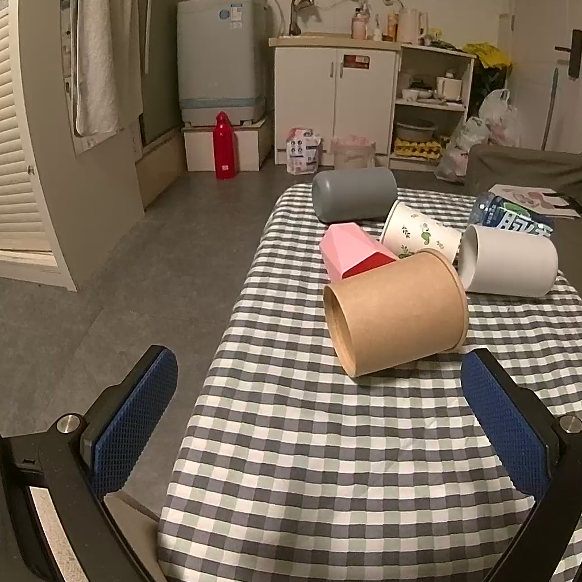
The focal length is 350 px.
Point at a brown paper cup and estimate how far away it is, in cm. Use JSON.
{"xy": [402, 312], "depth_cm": 22.7}
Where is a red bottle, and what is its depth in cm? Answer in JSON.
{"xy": [224, 150], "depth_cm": 187.1}
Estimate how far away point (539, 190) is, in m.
1.130
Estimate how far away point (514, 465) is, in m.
0.066
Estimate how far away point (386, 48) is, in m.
1.719
